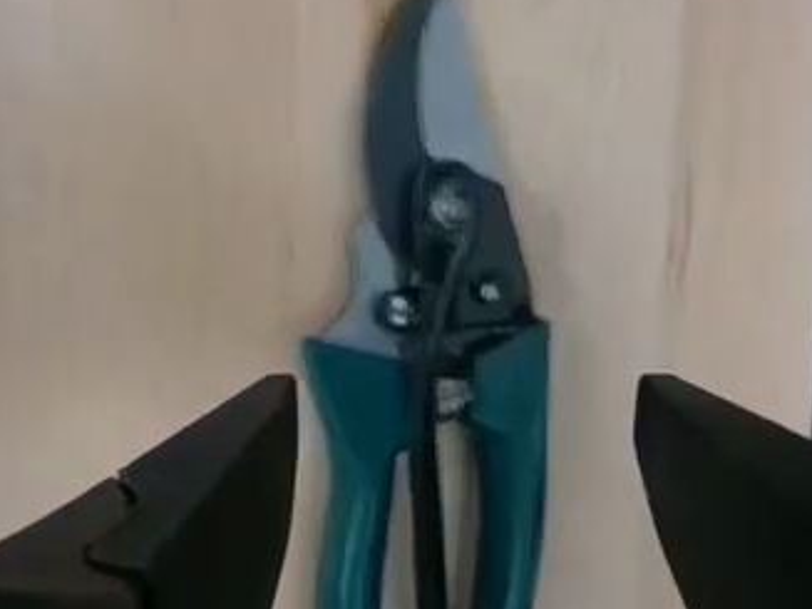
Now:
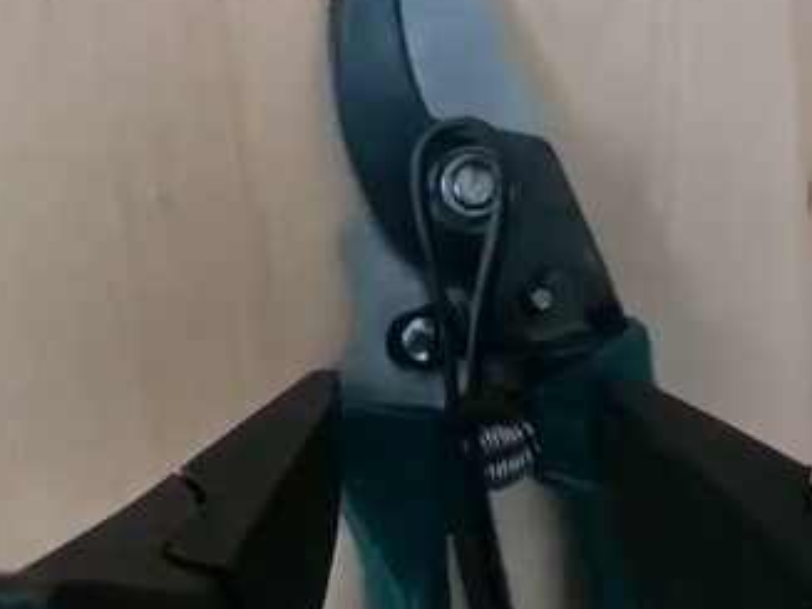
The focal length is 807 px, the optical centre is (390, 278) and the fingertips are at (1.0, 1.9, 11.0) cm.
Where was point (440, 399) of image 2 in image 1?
[406, 355]
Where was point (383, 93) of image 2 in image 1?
[401, 125]
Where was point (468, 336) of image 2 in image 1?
[434, 318]
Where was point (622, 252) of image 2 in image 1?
[541, 268]
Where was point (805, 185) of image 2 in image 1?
[669, 238]
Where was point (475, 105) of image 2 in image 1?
[462, 154]
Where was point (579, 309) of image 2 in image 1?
[509, 305]
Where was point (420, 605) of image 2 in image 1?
[374, 503]
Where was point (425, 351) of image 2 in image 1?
[401, 318]
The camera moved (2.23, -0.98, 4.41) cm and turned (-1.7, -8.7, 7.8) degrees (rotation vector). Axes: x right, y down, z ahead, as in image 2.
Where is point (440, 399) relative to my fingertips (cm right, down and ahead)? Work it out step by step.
Match in image 1: (406, 355)
Lens distortion: small
Corrected for the turn = (406, 355) rotated by (1.7, 8.7, -7.8) degrees = (538, 321)
Shift in x = 538 - 440 = 98 px
Pixels from centre = 538 - 390 = 148 px
Depth = (focal length * move right - pixels from centre * move ahead) / shift = (807 * 2.23 - 148 * 4.41) / 98 = (1799.61 - 652.68) / 98 = 1146.93 / 98 = 11.7 cm
Right of the camera = (x - centre x) * depth / focal length = (440 - 390) * 11.7 / 807 = 0.7 cm
Down from the camera = (y - centre y) * depth / focal length = (399 - 278) * 11.7 / 807 = 1.8 cm
From the fingertips = (right, down, depth) - fingertips = (0.7, 1.8, 11.7) - (1.0, 1.9, 11.0) = (-0.3, -0.1, 0.7) cm
Between the fingers? maybe
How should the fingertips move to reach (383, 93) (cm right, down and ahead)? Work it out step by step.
Match in image 1: (401, 125)
Lens distortion: small
Corrected for the turn = (401, 125) rotated by (1.7, 8.7, -7.8) degrees = (502, 90)
Shift in x = 502 - 383 = 119 px
Pixels from centre = 502 - 390 = 112 px
Depth = (focal length * move right - pixels from centre * move ahead) / shift = (807 * 2.23 - 112 * 4.41) / 119 = (1799.61 - 493.92) / 119 = 1305.69 / 119 = 11.0 cm
Right of the camera = (x - centre x) * depth / focal length = (383 - 390) * 11.0 / 807 = -0.1 cm
Down from the camera = (y - centre y) * depth / focal length = (93 - 278) * 11.0 / 807 = -2.5 cm
From the fingertips = (right, down, depth) - fingertips = (-0.1, -2.5, 11.0) - (1.0, 1.9, 11.0) = (-1.1, -4.4, 0.0) cm
Between the fingers? no
